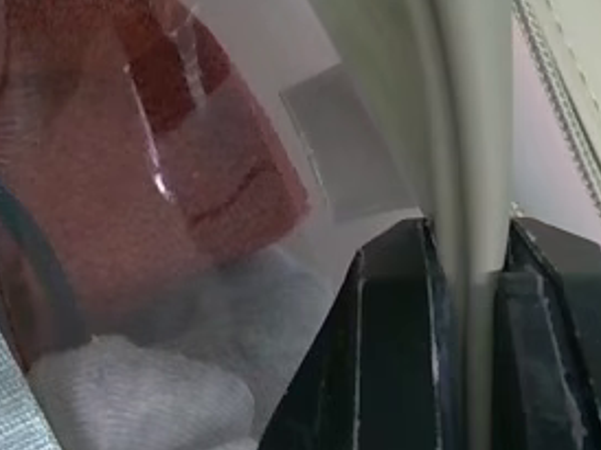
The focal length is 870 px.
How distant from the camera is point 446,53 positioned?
0.241 feet

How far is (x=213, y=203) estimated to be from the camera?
0.169 metres

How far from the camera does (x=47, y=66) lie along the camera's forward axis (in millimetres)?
152

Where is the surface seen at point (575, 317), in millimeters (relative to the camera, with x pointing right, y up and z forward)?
(22, -7, 69)

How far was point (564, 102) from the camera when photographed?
0.111 meters

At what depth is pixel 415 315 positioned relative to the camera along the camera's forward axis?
7.1 centimetres

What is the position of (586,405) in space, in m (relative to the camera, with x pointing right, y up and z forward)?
(0.022, -0.014, 0.065)

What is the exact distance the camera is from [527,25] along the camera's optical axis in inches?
4.25

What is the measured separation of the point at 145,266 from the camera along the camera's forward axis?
16.3 cm

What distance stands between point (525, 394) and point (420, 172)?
0.025m

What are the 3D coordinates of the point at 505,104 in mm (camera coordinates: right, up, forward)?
(18, 11, 75)

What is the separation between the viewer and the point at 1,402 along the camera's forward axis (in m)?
0.110

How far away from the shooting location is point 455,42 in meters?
0.072
